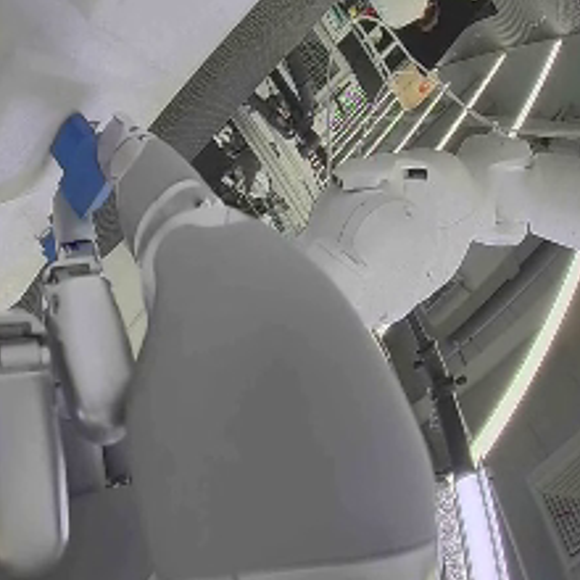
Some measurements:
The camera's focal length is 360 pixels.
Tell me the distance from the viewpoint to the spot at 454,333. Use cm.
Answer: 360.0 cm
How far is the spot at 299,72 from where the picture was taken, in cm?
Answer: 67.0 cm
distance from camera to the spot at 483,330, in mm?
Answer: 3366 mm
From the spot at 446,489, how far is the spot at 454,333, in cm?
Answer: 327.2 cm
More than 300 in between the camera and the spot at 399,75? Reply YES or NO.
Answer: NO
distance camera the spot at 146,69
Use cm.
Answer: 14.0 cm
